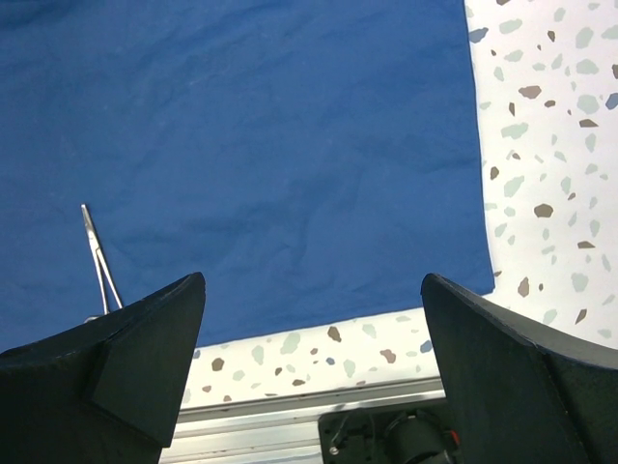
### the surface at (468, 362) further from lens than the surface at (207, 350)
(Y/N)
N

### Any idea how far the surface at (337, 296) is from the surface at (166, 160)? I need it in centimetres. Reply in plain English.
It comes to 20.8 centimetres.

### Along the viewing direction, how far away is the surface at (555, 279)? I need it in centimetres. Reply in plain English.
About 38.9 centimetres.

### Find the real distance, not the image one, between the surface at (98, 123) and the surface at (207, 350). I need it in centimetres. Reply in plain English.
I get 24.3 centimetres.

